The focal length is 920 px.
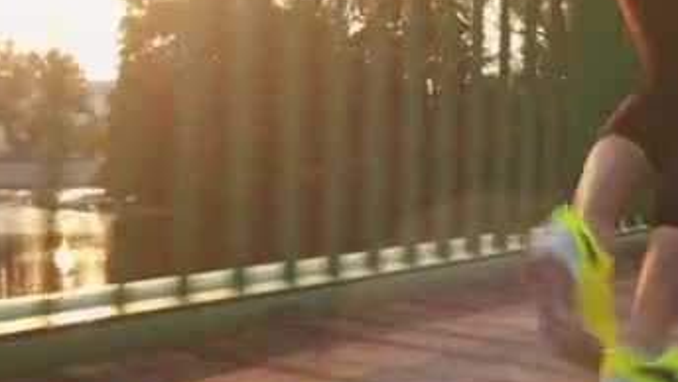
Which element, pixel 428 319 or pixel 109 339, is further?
pixel 428 319

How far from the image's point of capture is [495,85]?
263cm

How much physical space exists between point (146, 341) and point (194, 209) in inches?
12.6

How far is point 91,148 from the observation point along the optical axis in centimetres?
207

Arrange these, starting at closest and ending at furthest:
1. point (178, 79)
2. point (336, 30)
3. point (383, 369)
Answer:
point (383, 369), point (178, 79), point (336, 30)

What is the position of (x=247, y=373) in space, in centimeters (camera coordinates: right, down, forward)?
(-15, 30, 151)

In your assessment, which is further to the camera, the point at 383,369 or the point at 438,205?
the point at 438,205

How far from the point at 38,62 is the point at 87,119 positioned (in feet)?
0.56

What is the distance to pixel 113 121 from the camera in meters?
2.66

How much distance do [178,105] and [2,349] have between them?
0.64 meters

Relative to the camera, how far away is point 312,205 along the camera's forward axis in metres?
2.18

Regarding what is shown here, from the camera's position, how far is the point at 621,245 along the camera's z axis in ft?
9.63

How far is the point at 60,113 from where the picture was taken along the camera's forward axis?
183 cm

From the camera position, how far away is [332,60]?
2161 millimetres

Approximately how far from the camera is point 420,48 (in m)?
2.36

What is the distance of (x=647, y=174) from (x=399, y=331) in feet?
2.27

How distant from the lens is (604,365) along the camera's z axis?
1.21 meters

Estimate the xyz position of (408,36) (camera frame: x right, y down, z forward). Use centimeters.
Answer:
(18, -40, 237)

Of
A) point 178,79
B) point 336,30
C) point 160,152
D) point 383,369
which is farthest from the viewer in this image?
point 160,152

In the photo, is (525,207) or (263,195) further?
(525,207)

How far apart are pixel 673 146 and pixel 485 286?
1.13 m

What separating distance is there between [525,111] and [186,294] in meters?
1.35

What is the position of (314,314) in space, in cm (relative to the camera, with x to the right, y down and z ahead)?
(-5, 26, 196)
